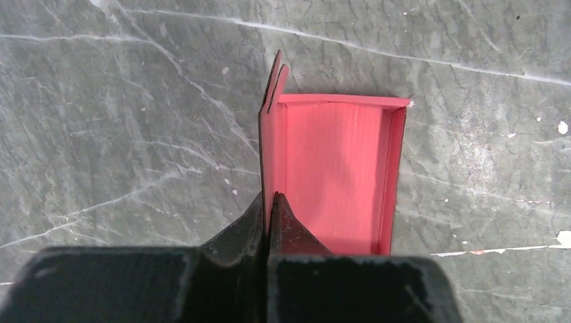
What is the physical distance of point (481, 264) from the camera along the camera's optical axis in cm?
21.5

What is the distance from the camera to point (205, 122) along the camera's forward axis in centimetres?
22.4

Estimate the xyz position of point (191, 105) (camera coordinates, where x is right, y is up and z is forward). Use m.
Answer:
(-0.071, 0.044, 0.222)

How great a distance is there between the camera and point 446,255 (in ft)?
0.71

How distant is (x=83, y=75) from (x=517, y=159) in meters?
0.33

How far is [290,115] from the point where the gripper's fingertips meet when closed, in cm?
7.7

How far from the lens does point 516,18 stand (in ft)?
0.57

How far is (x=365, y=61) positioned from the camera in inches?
7.63

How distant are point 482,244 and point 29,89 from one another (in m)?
0.38

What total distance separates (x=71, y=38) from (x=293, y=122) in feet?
0.62

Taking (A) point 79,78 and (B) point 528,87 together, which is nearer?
(B) point 528,87

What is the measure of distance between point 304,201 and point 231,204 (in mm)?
60

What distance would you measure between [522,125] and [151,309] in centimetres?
23.4

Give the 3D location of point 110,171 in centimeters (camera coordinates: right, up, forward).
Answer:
(-15.1, -0.7, 25.0)

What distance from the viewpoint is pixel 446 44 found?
183 millimetres

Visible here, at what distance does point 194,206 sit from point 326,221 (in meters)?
0.11

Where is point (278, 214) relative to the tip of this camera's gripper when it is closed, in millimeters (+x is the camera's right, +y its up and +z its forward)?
(4, -2, -41)

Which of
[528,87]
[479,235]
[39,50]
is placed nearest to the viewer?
[528,87]

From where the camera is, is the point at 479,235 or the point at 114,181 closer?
the point at 479,235

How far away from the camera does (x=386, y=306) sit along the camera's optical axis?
0.100ft

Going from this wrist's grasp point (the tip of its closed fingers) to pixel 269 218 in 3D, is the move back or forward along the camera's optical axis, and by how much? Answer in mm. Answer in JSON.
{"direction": "back", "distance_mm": 44}

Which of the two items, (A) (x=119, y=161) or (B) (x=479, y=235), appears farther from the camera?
(A) (x=119, y=161)

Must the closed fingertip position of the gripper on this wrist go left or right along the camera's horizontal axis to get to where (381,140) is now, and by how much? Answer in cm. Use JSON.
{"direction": "right", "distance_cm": 7.5}

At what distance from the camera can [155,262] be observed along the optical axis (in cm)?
3.3

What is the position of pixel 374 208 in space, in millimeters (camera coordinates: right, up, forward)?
(68, -34, 220)

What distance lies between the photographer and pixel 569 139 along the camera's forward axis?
185 millimetres

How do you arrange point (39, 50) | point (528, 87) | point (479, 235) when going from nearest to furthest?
point (528, 87) < point (479, 235) < point (39, 50)
